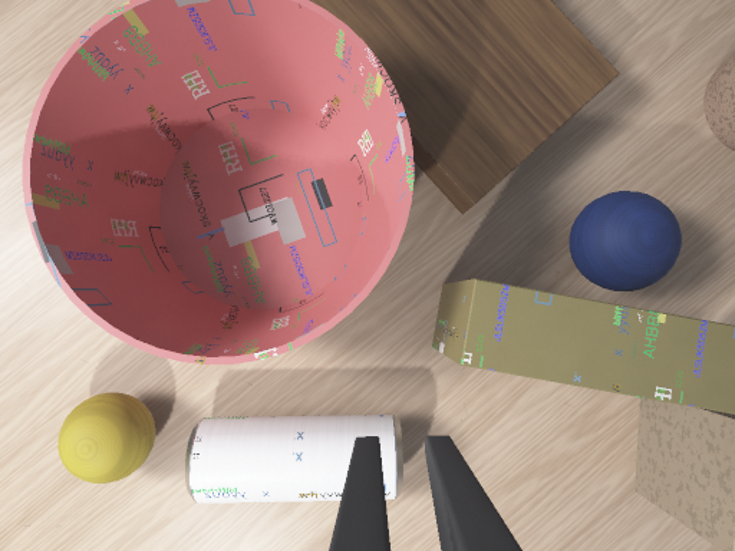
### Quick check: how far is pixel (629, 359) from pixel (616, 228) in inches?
3

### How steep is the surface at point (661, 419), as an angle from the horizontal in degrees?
90

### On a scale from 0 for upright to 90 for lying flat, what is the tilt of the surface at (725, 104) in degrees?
6

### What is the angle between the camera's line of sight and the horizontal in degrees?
87

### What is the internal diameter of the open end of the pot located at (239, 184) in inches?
7

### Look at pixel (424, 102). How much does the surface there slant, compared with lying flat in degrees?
0

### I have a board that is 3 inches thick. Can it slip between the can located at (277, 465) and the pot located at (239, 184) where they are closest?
nope

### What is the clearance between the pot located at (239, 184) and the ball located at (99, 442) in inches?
3

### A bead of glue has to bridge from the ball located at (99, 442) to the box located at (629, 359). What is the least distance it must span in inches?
8

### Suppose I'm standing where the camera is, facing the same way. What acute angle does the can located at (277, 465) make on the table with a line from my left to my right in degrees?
1

